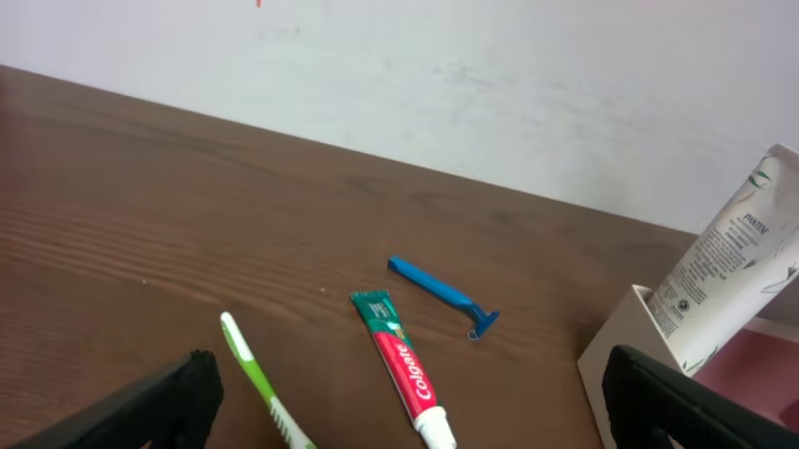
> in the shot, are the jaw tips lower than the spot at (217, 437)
No.
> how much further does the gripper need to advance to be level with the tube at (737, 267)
Close to 0.131 metres.
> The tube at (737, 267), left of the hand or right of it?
From what I can see, right.
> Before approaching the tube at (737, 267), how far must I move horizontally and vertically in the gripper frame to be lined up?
The gripper should go 0.198 metres to the right and 0.054 metres down.
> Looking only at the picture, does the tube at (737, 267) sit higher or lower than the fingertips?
The tube at (737, 267) is higher in the picture.
